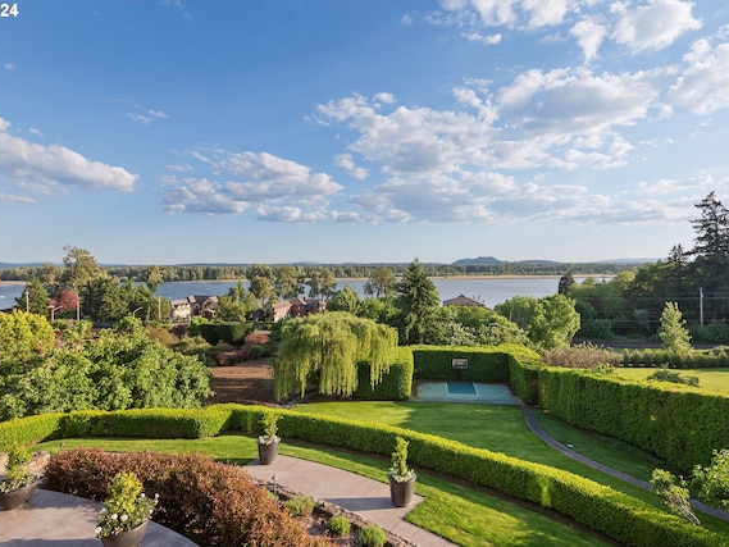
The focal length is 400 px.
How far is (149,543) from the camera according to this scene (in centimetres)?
626

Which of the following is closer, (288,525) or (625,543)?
(288,525)

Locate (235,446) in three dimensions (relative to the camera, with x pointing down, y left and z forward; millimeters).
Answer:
(5448, 4056, 12663)

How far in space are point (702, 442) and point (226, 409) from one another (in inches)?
572

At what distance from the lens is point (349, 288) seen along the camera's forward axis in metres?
49.0

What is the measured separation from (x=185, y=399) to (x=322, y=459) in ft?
27.3

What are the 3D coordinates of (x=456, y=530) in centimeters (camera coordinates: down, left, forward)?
(503, -180, 780)

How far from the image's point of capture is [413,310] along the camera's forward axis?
30.5 metres

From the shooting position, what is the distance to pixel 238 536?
5.91 meters

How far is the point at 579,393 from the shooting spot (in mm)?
15751

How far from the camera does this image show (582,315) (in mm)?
53036

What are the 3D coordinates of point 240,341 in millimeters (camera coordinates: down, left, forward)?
(6798, 12318, 40053)

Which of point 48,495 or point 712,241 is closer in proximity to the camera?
point 48,495

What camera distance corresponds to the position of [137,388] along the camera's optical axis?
15397 mm

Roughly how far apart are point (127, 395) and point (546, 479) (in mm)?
14137

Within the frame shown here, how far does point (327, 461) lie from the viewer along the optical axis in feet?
37.3

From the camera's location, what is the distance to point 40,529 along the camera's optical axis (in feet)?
22.6

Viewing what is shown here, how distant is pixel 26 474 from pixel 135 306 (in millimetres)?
63764

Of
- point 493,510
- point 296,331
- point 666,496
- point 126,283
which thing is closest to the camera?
point 666,496

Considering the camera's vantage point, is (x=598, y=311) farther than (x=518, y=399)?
Yes

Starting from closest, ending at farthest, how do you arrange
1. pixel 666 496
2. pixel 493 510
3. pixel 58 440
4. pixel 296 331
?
pixel 666 496 < pixel 493 510 < pixel 58 440 < pixel 296 331

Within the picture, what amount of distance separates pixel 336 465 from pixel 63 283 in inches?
3084

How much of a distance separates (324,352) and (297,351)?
125 centimetres
